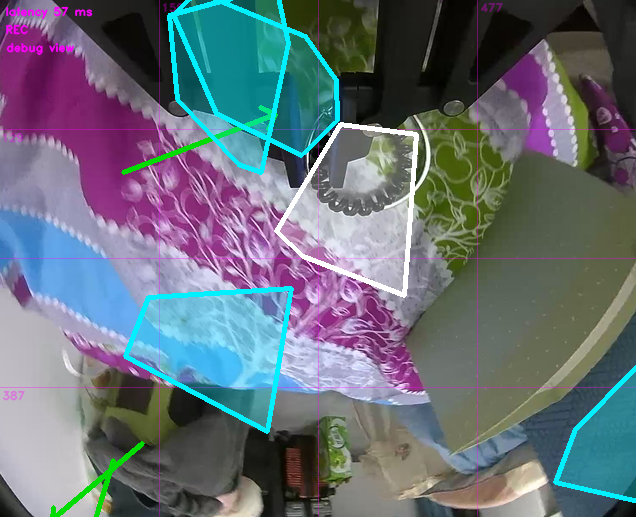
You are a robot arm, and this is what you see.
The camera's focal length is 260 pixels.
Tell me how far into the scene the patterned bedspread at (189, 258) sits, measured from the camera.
Around 15.2cm.
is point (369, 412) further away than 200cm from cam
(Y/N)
N
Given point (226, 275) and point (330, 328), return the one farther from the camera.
Point (330, 328) lies farther out.
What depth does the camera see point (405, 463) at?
Roughly 48.2cm from the viewpoint.
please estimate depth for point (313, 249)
About 15.0cm.
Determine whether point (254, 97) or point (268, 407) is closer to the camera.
Point (254, 97) sits closer.
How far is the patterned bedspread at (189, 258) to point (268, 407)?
About 117.5cm.
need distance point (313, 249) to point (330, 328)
About 6.8cm, straight-line.
